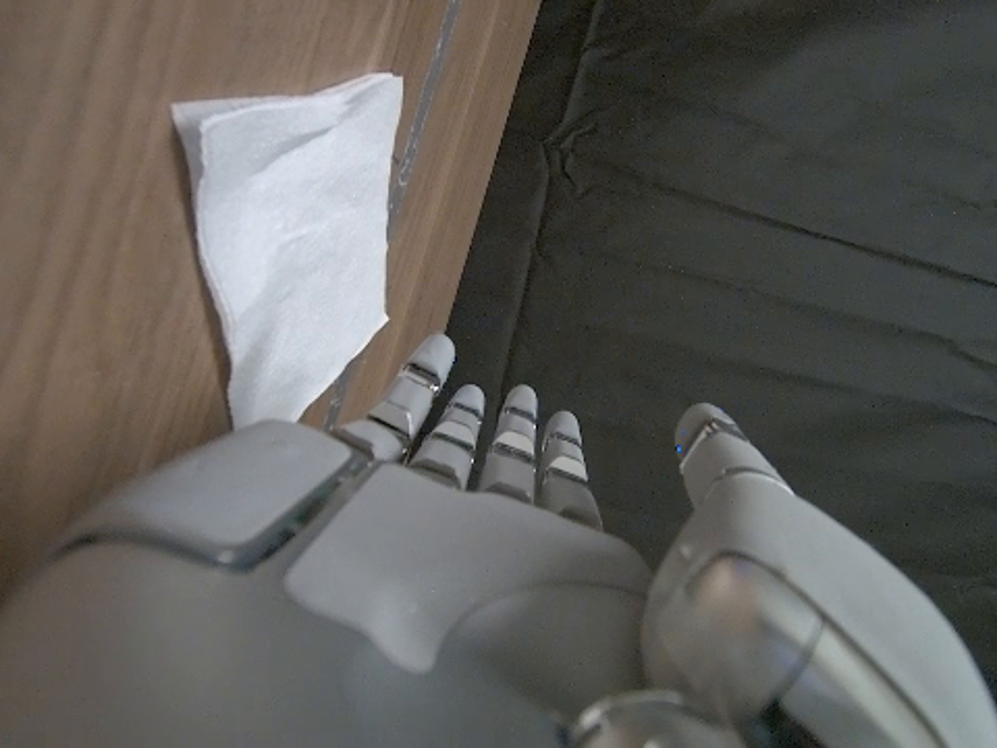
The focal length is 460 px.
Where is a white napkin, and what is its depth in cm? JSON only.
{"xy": [289, 154], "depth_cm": 19.0}
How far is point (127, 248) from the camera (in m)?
0.133
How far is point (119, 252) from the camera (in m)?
0.131
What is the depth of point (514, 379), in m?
0.582
